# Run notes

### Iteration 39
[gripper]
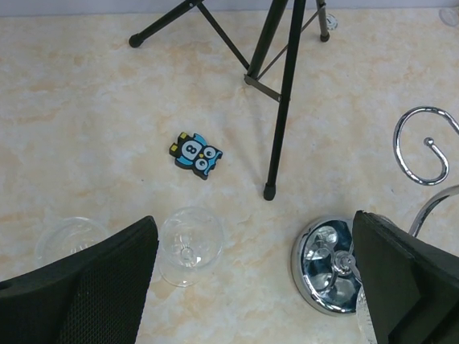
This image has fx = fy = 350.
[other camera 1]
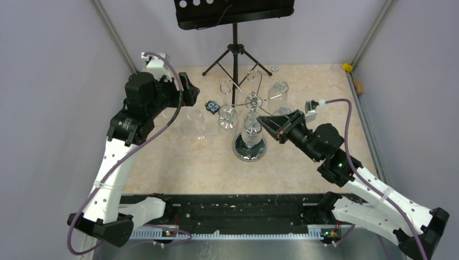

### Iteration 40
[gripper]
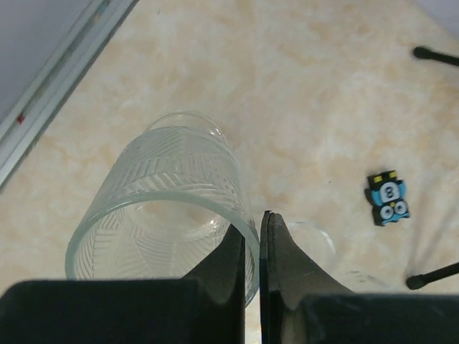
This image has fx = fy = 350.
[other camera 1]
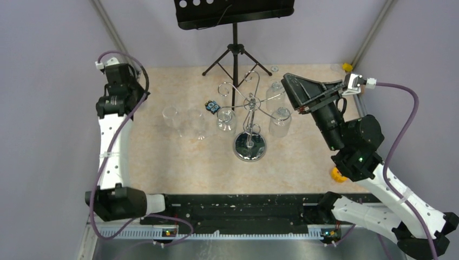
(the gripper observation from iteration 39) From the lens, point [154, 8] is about 61.5 cm away.
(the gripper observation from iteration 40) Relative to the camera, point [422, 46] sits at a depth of 49.6 cm.
